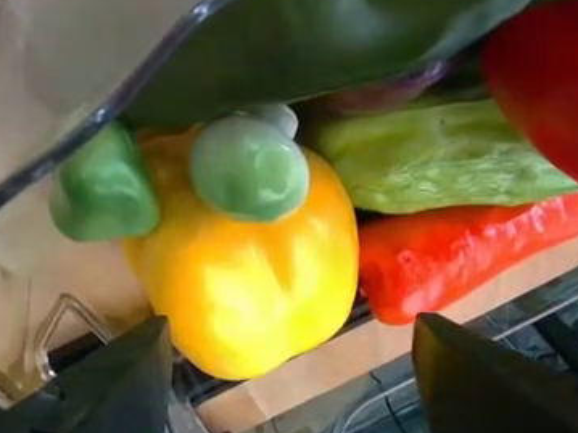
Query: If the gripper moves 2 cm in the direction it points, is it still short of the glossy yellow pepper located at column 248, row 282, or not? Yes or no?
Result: yes
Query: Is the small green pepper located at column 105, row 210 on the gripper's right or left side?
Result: left
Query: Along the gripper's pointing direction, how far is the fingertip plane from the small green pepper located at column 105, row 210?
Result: about 0.6 in
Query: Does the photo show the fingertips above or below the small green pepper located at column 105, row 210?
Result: below
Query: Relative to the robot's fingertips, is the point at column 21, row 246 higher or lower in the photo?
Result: higher
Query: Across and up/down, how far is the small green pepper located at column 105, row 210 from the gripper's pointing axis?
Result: 1.6 in left, then 1.0 in up
